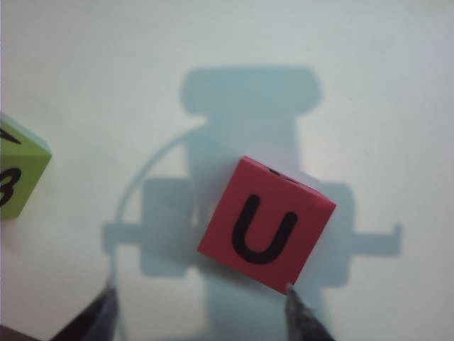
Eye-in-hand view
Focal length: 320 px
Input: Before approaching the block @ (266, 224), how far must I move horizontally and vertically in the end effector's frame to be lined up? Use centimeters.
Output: Move 2.5cm to the right and 2.3cm down.
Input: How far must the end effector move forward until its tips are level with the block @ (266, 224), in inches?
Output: The block @ (266, 224) is 2.3in ahead.
